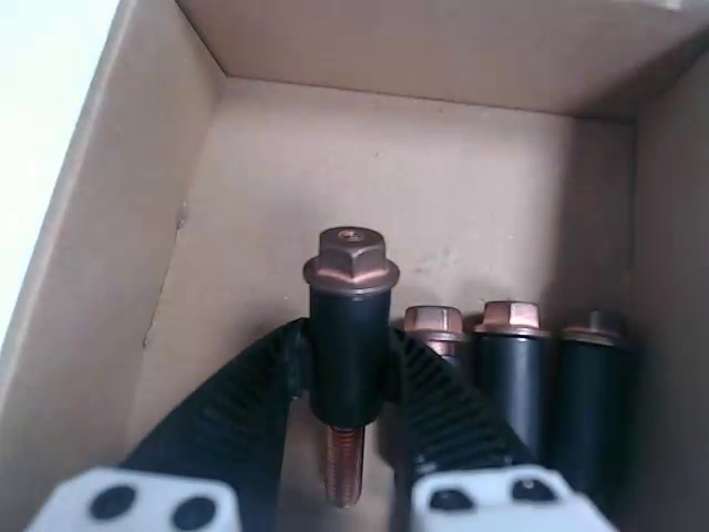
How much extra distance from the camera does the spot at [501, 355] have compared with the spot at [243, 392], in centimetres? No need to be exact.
3 cm
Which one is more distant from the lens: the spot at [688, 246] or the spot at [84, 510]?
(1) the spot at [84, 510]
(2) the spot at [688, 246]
(2) the spot at [688, 246]
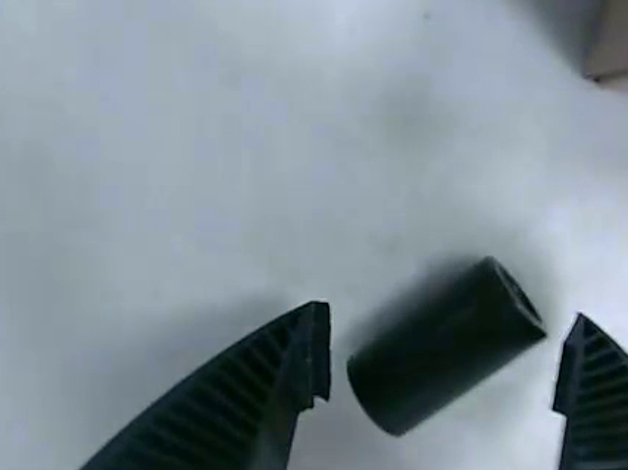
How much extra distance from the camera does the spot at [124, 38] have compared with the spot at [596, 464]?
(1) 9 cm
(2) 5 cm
(2) 5 cm
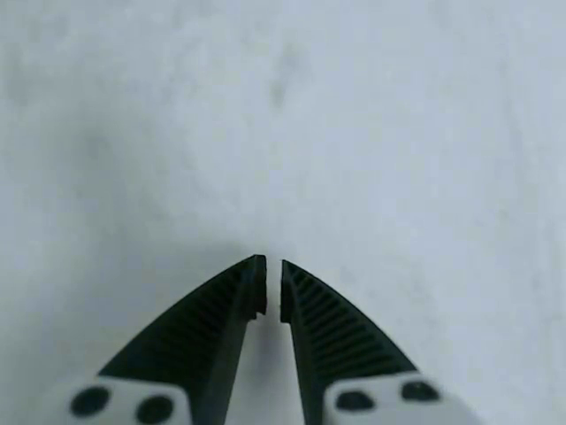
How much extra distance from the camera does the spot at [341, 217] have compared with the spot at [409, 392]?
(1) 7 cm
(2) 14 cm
(1) 7 cm
